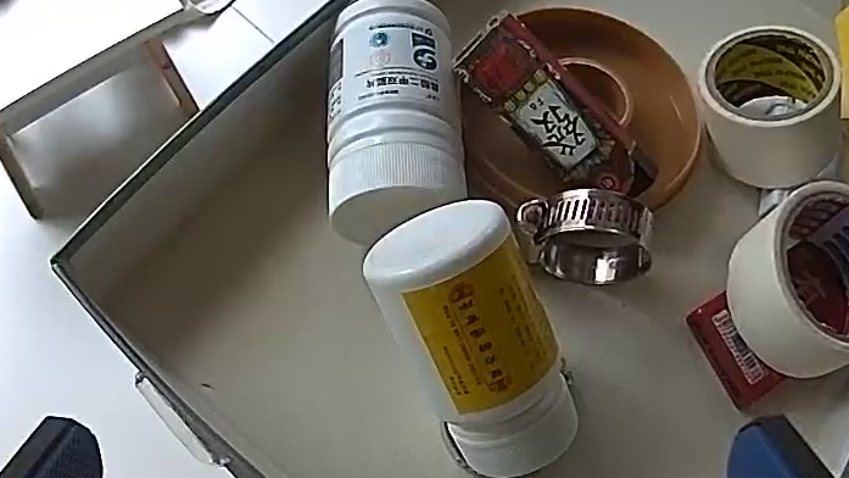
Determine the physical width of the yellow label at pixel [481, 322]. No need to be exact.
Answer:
Approximately 3 cm.
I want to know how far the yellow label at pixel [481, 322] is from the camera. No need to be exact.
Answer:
Approximately 16 cm.
